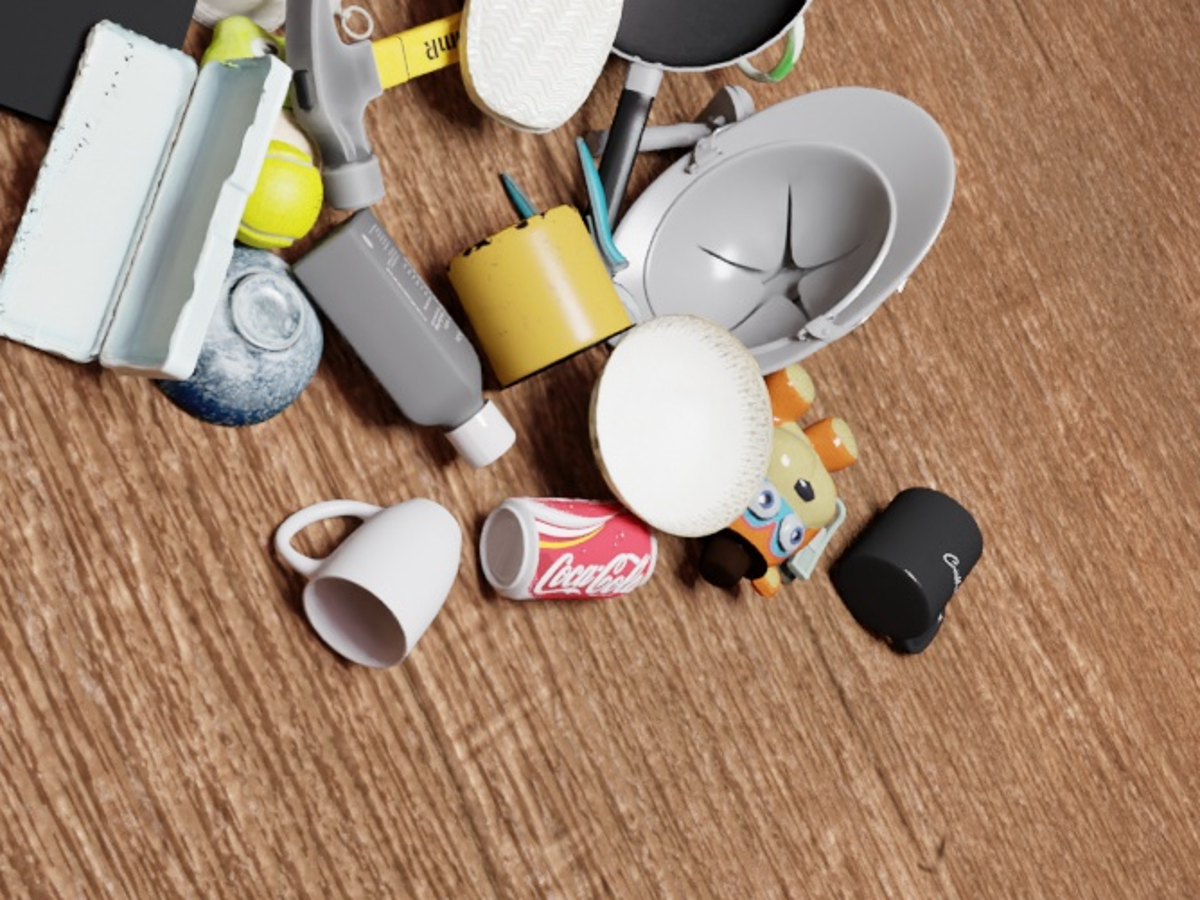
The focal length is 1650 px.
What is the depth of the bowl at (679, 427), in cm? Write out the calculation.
Endpoints: (679, 316), (679, 537)
Real span ≈ 14.7 cm
Apparent span = 537 - 316 = 221 px
Depth = focal length · real span / apparent span = 1650 · 14.7 / 221 = 109.8 cm
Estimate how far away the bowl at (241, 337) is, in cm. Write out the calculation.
Endpoints: (287, 264), (196, 418)
Real span ≈ 10.7 cm
Apparent span = √((287 - 196)² + (418 - 264)²) = 179 px
Depth = focal length · real span / apparent span = 1650 · 10.7 / 179 = 98.6 cm
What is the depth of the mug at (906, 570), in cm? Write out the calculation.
Endpoints: (958, 502), (863, 628)
Real span ≈ 11.9 cm
Apparent span = √((958 - 863)² + (628 - 502)²) = 158 px
Depth = focal length · real span / apparent span = 1650 · 11.9 / 158 = 124.3 cm
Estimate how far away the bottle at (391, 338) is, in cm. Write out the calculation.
Endpoints: (327, 234), (498, 460)
Real span ≈ 17.7 cm
Apparent span = √((498 - 327)² + (460 - 234)²) = 283 px
Depth = focal length · real span / apparent span = 1650 · 17.7 / 283 = 103.2 cm
